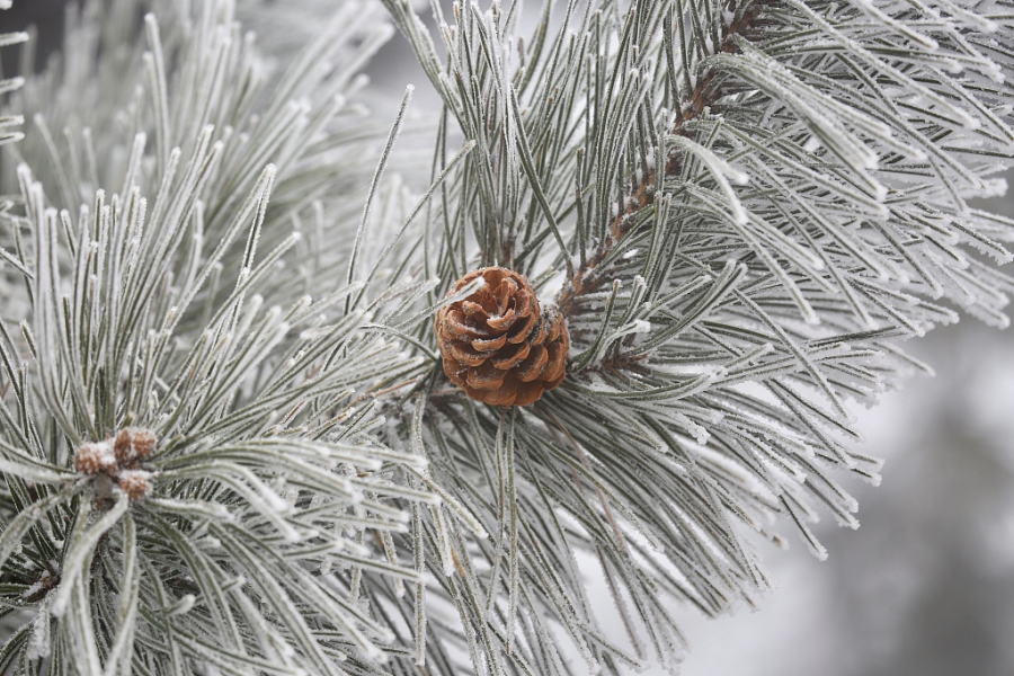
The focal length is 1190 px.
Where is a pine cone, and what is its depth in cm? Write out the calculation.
Position in the image: (501, 340)
Edges: (459, 279), (541, 396)
Size in pixels = sqrt((541 - 459)^2 + (396 - 279)^2) = 143 px
True size: about 4.5 cm
Distance = focal length * true size / size in pixels = 1190 * 4.5 / 143 = 37.4 cm
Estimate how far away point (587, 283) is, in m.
0.404
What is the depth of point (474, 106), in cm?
38.5
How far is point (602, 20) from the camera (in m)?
0.403
